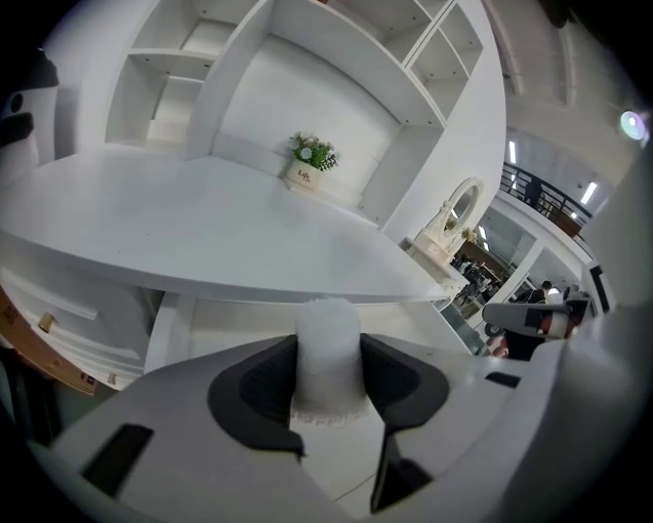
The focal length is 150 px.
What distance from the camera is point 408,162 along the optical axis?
0.537 metres

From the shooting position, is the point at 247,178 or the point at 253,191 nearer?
the point at 253,191

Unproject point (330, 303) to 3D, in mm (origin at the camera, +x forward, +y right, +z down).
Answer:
(96, 3, 26)

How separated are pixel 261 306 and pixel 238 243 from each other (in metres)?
0.134

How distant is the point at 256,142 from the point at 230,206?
1.527 ft

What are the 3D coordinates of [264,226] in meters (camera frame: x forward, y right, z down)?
(0.186, -0.078, -0.045)

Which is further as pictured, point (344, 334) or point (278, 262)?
point (278, 262)

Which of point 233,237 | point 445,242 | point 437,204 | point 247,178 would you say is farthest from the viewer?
point 445,242

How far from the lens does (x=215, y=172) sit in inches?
10.72

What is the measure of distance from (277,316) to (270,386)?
18.2 cm

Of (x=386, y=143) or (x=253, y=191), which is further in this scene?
(x=386, y=143)

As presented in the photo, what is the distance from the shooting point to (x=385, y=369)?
65mm

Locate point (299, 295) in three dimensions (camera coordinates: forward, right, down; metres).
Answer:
(0.128, -0.022, 0.029)

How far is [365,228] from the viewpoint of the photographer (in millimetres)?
501

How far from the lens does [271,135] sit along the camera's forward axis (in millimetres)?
458

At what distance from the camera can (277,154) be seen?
0.500m

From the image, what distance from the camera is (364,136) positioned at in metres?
0.567

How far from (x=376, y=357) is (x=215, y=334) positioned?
193 millimetres

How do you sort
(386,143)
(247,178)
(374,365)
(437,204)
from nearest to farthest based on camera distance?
1. (374,365)
2. (247,178)
3. (386,143)
4. (437,204)

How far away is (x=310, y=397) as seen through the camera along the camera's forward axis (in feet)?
0.240

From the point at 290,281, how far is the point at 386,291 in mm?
133

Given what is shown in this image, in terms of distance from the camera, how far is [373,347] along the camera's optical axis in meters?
0.077

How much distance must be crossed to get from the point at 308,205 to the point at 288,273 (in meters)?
0.284
